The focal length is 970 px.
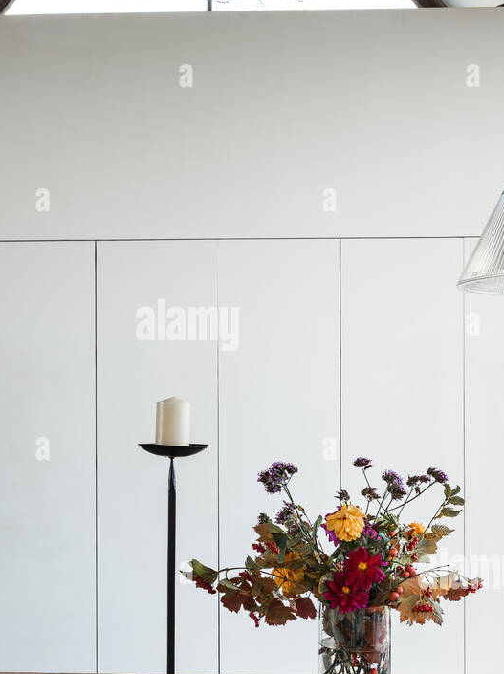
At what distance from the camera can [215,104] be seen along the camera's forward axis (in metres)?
3.98

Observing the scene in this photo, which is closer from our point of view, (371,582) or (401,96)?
(371,582)

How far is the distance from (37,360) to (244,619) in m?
1.33

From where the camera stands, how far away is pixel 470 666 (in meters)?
3.88

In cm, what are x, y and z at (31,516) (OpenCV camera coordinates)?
(-89, 73, 384)

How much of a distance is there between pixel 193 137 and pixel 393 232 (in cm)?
90

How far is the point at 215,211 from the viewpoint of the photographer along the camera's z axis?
155 inches

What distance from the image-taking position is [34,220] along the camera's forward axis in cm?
391

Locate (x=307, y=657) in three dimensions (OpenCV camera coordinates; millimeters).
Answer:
(220, 1276, 3827)

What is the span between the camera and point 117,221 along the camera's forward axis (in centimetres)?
392

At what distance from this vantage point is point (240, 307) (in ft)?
12.9

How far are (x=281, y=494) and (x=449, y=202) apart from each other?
136 centimetres

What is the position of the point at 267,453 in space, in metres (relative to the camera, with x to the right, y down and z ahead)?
(0.06, 0.47, 3.90)

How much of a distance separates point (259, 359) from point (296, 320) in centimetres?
22

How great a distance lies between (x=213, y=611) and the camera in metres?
3.83

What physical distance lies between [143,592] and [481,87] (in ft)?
8.05

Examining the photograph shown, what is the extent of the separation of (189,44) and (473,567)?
2401 millimetres

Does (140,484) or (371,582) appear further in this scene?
(140,484)

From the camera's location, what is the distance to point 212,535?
387cm

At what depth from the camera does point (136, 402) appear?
389 centimetres
